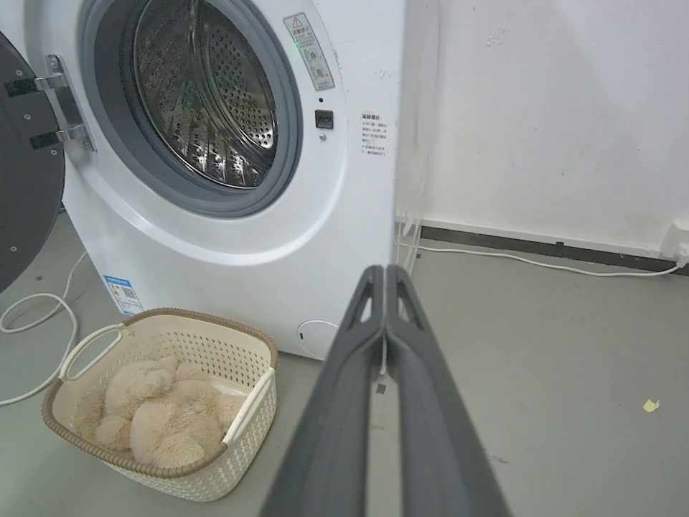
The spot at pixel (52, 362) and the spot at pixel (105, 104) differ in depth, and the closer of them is the spot at pixel (105, 104).
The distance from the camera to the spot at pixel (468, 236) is 39 in.
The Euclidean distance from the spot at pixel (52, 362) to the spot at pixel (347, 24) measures 33 in.
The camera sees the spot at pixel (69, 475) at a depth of 22 in.
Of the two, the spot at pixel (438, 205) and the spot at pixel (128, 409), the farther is the spot at pixel (438, 205).
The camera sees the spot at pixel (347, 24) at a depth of 14 in.
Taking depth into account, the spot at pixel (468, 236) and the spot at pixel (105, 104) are 34 in apart.
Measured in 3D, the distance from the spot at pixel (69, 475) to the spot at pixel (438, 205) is 37 in.
